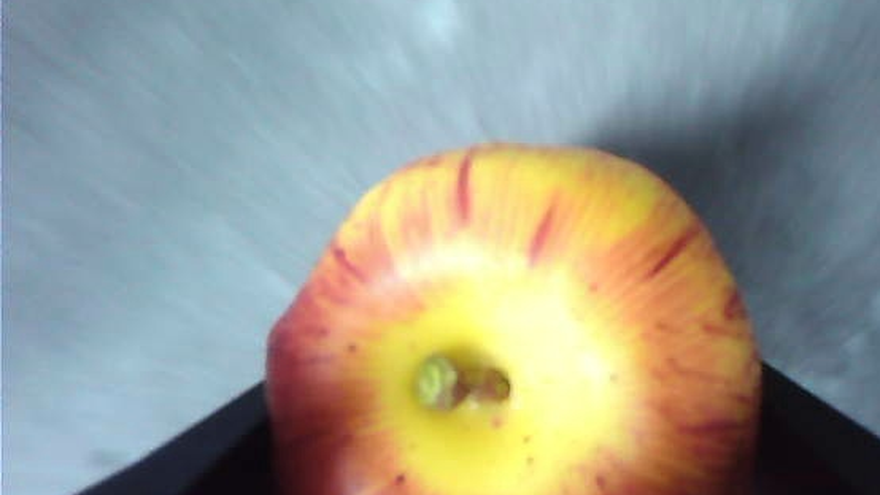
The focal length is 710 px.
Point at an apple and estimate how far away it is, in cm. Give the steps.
Pixel: (513, 360)
Edges: (267, 365), (758, 365)
Size in the image = 758 - 267 = 491 px
True size ≈ 6.1 cm
Depth = focal length × true size / size in the image = 710 × 6.1 / 491 = 8.8 cm
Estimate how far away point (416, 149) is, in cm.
17.4
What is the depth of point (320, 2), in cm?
18.1
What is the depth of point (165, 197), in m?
0.183
